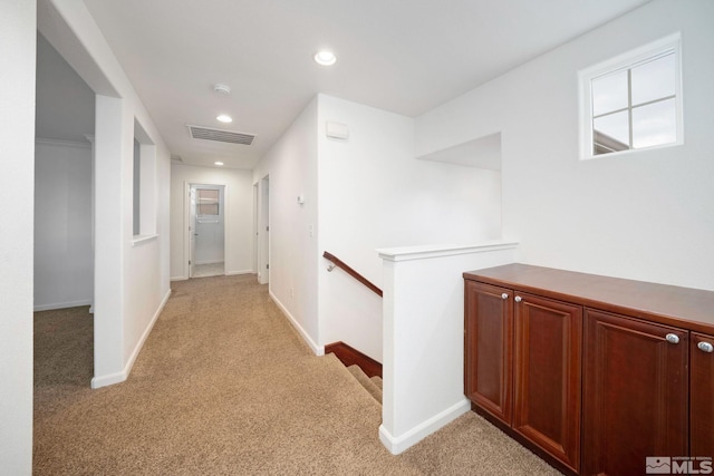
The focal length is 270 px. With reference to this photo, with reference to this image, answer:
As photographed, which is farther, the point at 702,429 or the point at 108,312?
the point at 108,312

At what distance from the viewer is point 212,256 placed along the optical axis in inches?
289

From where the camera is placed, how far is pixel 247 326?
125 inches

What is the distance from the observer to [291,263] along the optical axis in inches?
131

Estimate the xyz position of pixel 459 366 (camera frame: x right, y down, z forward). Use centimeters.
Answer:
(67, 84, 176)

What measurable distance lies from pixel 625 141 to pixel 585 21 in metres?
0.77

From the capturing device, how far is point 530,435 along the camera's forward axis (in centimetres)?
142

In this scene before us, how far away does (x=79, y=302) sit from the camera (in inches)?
154

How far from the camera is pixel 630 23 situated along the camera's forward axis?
158cm

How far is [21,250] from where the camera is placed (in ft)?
3.32

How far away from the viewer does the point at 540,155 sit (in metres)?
2.01

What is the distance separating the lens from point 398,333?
4.82ft

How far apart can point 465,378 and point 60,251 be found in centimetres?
539

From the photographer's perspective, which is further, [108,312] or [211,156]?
[211,156]

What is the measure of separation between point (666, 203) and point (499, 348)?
3.95ft

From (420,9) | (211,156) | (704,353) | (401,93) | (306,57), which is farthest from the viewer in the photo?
(211,156)

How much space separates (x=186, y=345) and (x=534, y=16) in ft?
12.5

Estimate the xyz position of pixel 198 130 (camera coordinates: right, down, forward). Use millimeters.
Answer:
(-2087, -1406, 3537)

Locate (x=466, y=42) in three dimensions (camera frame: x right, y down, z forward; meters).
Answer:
(0.76, -1.34, 1.86)

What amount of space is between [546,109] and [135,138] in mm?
4081

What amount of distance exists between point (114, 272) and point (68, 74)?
5.35ft

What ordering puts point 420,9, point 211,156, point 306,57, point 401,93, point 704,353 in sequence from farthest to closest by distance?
point 211,156 → point 401,93 → point 306,57 → point 420,9 → point 704,353

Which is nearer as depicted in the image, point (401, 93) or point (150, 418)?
point (150, 418)
